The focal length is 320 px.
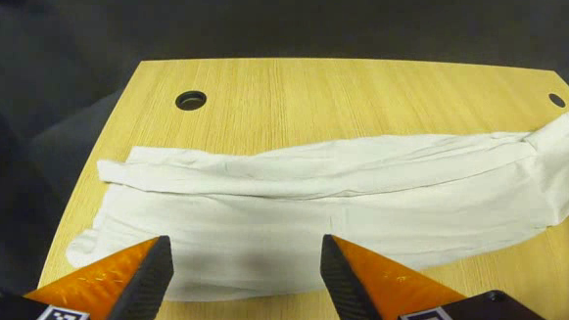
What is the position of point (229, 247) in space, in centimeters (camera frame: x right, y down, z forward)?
(-6.5, 12.7, 37.9)

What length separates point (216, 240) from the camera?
1.261ft

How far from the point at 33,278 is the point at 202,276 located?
619 millimetres

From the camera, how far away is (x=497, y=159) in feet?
1.552

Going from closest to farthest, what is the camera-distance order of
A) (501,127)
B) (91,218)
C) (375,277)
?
(375,277) → (91,218) → (501,127)

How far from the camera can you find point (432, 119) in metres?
0.562

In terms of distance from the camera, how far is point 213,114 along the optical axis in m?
0.559

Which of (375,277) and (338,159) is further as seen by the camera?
(338,159)

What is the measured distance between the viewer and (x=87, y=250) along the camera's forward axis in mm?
350

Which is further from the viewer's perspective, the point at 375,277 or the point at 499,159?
the point at 499,159

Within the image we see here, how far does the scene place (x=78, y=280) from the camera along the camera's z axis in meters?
0.096

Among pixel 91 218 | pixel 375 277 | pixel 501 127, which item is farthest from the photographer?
pixel 501 127

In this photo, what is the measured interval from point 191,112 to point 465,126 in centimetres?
53.8

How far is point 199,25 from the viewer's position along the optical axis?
0.550 m

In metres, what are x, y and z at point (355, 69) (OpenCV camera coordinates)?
(0.165, -0.226, 0.673)

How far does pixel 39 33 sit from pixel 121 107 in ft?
0.854

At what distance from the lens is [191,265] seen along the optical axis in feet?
1.174

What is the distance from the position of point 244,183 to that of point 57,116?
19.49 inches

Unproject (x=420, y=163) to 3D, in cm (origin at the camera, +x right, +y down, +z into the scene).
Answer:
(21.6, 1.4, 46.7)

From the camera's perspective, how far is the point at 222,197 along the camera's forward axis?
0.425 metres

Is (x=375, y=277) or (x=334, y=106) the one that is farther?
(x=334, y=106)

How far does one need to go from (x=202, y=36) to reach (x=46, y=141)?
45.9 cm

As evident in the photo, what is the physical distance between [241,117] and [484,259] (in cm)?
48.1
